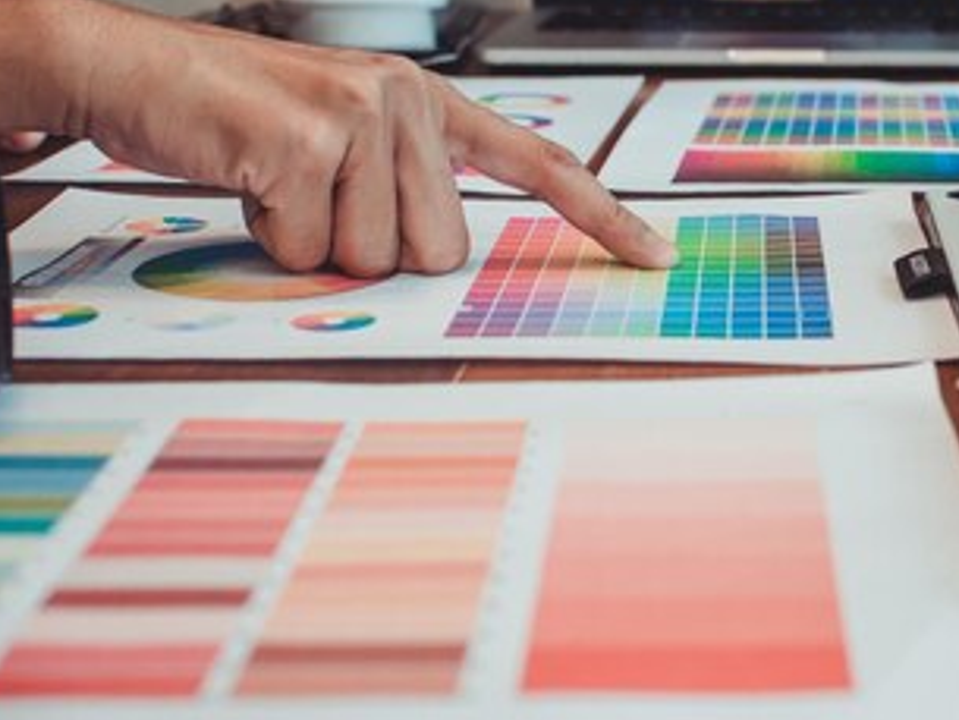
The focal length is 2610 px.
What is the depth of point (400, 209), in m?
0.90
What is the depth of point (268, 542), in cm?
70.4
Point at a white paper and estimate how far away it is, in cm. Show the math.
Location: (218, 312)
Endpoints: (20, 284), (944, 303)
Span in the image = sqrt((944 - 20)**2 + (303 - 284)**2) = 924 px
True span ~ 31.0 cm
Depth = focal length * true span / span in the image = 2610 * 31.0 / 924 = 87.6 cm
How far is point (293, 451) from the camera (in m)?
0.75
